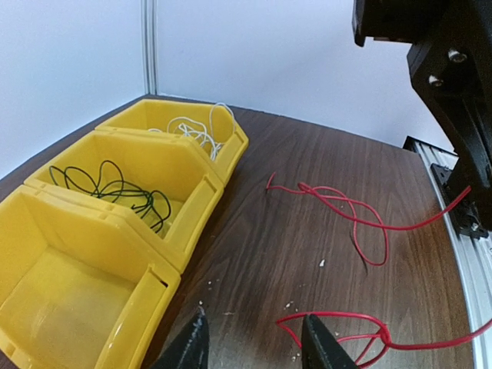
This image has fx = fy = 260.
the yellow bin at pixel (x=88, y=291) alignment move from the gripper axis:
left 0.15 meters; down 0.07 meters
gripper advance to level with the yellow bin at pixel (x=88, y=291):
0.07 meters
